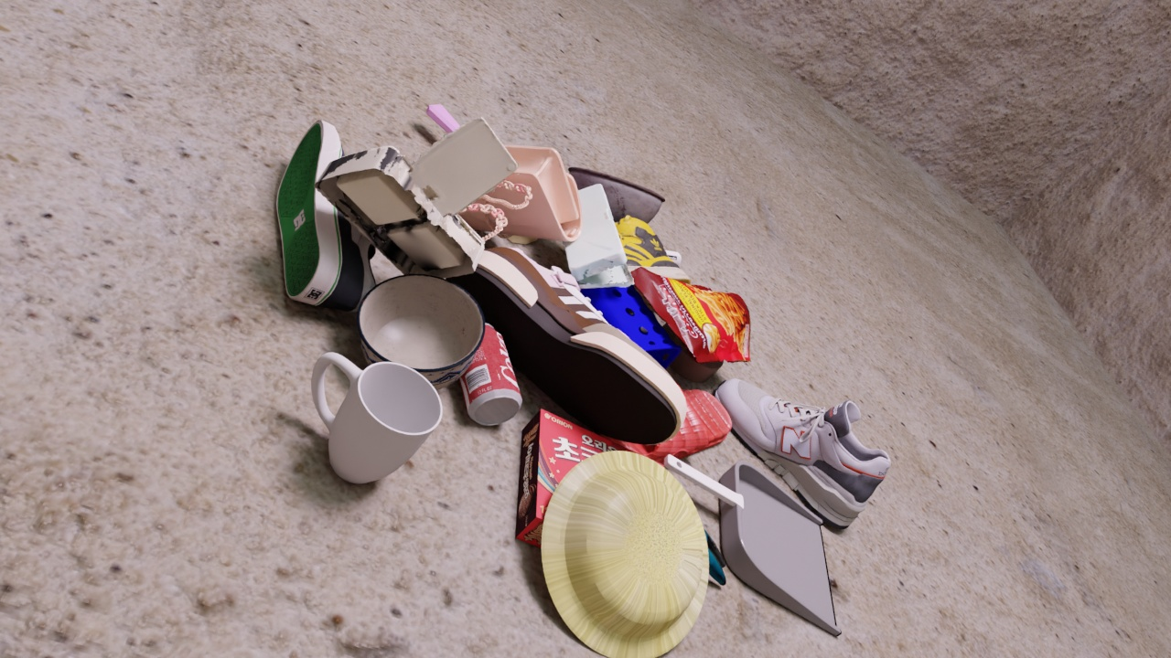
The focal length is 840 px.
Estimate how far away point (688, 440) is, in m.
0.94
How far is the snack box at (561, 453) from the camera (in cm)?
81.2
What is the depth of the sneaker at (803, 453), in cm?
106.2
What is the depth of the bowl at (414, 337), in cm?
78.6
